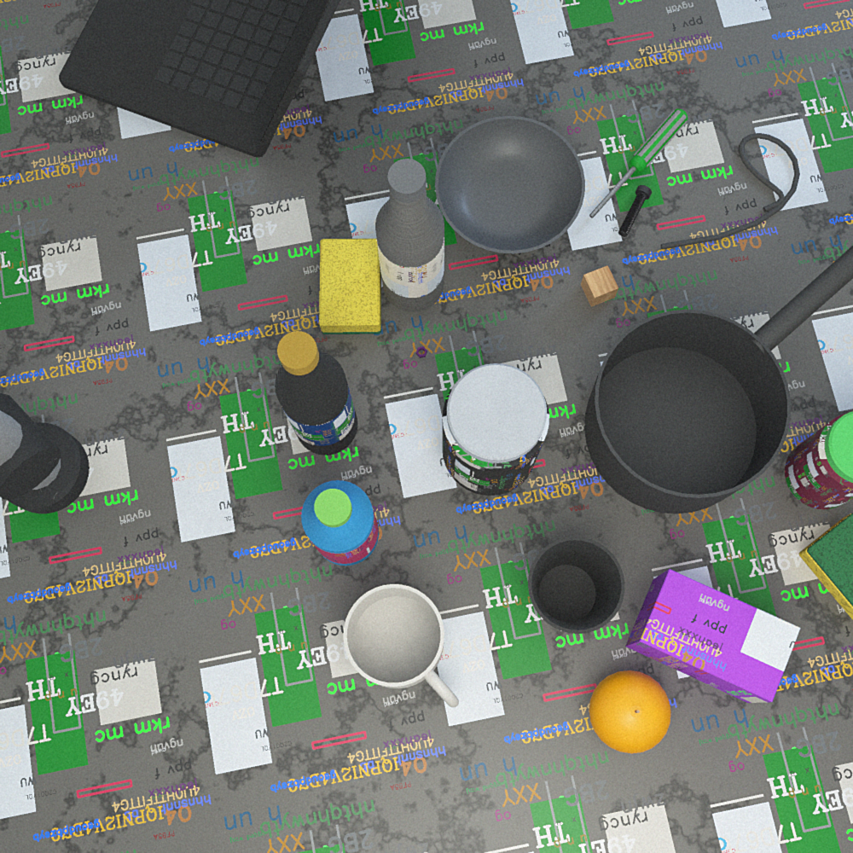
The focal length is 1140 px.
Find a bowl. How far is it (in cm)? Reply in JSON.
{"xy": [510, 184], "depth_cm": 114.0}
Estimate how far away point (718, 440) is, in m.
1.07
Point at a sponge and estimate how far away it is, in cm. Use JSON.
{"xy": [350, 287], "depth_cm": 108.8}
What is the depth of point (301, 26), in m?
1.18
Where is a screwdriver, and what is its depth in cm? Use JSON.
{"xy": [649, 150], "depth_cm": 113.3}
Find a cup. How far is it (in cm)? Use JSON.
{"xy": [576, 585], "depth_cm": 104.1}
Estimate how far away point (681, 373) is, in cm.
109.0
